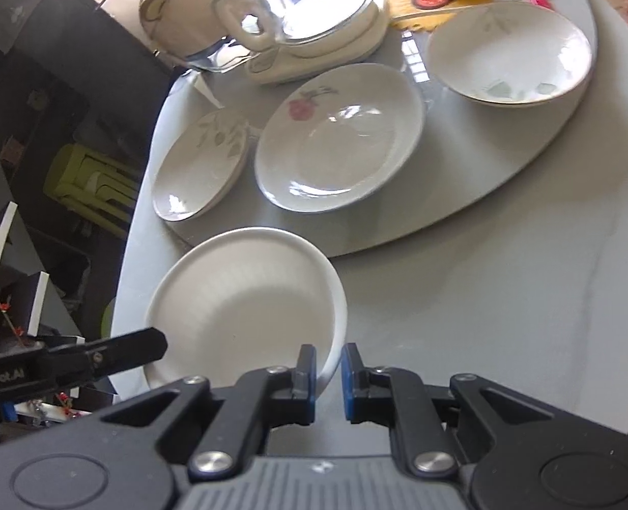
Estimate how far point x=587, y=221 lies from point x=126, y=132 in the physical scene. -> approx. 209.6 cm
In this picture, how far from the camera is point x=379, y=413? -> approx. 9.4 cm
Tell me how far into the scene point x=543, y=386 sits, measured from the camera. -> approx. 25.6 cm
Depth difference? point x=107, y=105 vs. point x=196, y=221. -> approx. 109.2 cm
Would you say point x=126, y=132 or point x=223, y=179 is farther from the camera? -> point x=126, y=132
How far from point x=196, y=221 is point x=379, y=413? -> approx. 46.1 cm
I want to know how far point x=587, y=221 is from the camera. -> approx. 27.9 cm
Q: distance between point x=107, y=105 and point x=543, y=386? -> approx. 201.9 cm
